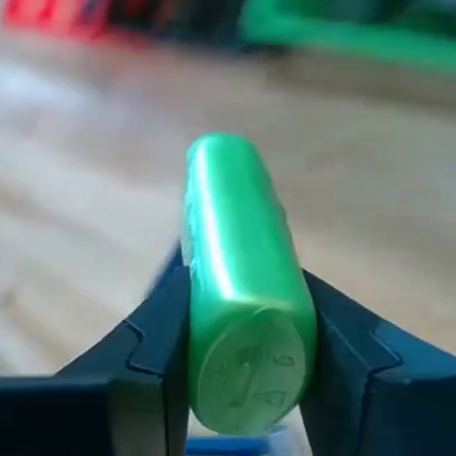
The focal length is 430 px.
Can the hand, opened 2 in, get around the green tube @ (253, 313)? Write 1 for yes and 0 for no.

1

What's the camera depth reading for the green tube @ (253, 313)? I need it in inches.

approx. 2.9 in

